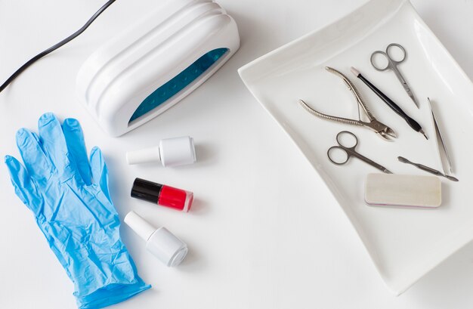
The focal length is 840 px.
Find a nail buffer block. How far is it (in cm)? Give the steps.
Position in the image: (403, 190)
Opposite edges: (365, 189), (441, 192)
Apparent size = sqrt((441 - 365)^2 + (192 - 189)^2) = 76 px
Physical size: about 8.3 cm
Distance from the camera = focal length * physical size / apparent size = 840 * 8.3 / 76 = 91.7 cm
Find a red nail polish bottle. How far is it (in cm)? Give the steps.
Position in the image: (162, 194)
Opposite edges: (133, 186), (191, 202)
Apparent size = sqrt((191 - 133)^2 + (202 - 186)^2) = 60 px
Physical size: about 6.8 cm
Distance from the camera = focal length * physical size / apparent size = 840 * 6.8 / 60 = 95.2 cm
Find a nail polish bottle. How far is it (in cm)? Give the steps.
Position in the image: (166, 152)
Opposite edges: (126, 158), (195, 149)
Apparent size = sqrt((195 - 126)^2 + (158 - 149)^2) = 70 px
Physical size: about 7.9 cm
Distance from the camera = focal length * physical size / apparent size = 840 * 7.9 / 70 = 94.8 cm
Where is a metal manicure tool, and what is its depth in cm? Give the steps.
Position in the image: (369, 124)
Opposite edges: (299, 100), (396, 137)
Apparent size = sqrt((396 - 299)^2 + (137 - 100)^2) = 104 px
Physical size: about 11.6 cm
Distance from the camera = focal length * physical size / apparent size = 840 * 11.6 / 104 = 93.7 cm
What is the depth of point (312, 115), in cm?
95.5
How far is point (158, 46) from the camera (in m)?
0.940
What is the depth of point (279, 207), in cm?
95.3
